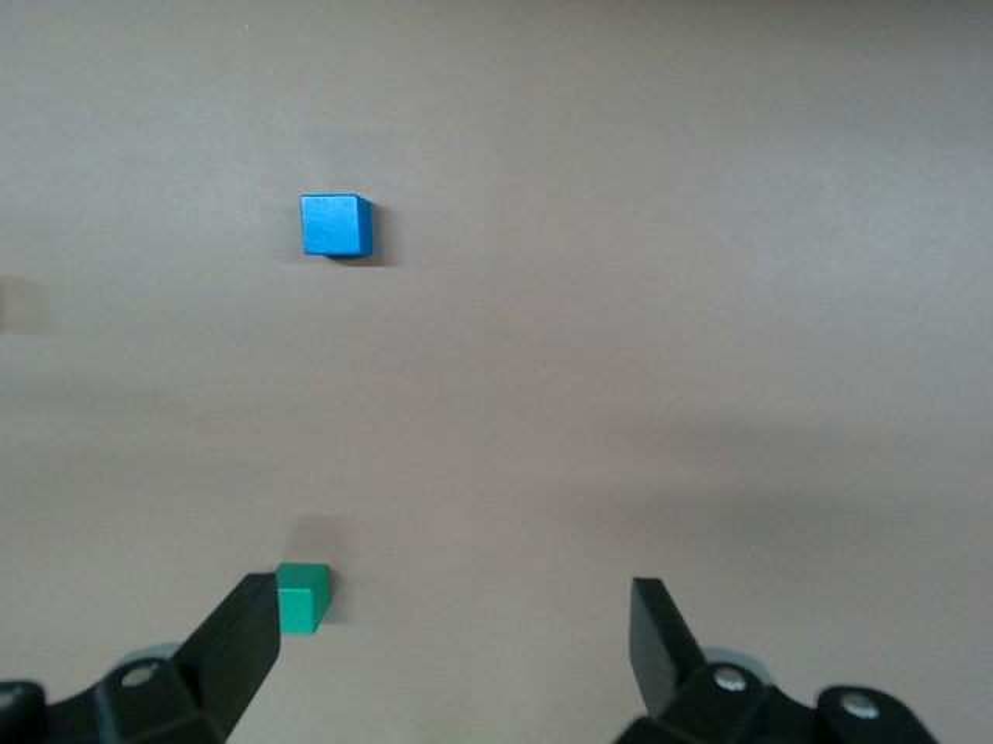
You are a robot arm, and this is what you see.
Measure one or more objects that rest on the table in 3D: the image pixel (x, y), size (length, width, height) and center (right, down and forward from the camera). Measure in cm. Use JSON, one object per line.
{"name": "blue cube", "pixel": [334, 225], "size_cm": [5.2, 5.1, 4.9], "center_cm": [-13.6, -12.7, 53.0]}

